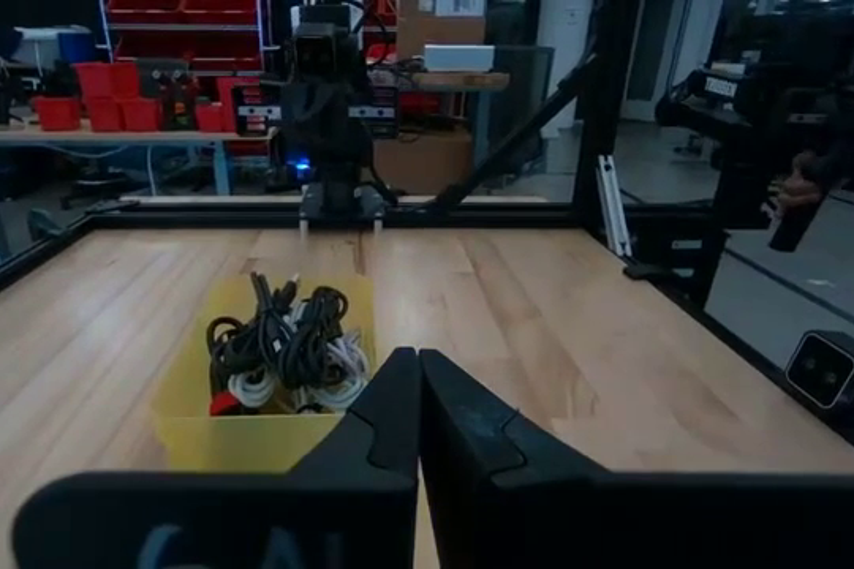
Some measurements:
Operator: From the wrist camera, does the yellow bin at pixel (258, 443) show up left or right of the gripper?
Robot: left
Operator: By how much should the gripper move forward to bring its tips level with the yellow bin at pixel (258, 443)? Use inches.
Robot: 5.4
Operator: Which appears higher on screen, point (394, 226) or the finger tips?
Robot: point (394, 226)
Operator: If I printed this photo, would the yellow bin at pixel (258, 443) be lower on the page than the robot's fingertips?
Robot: yes
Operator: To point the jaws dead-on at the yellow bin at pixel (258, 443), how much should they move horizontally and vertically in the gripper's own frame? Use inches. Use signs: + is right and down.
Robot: (-3.0, 4.7)
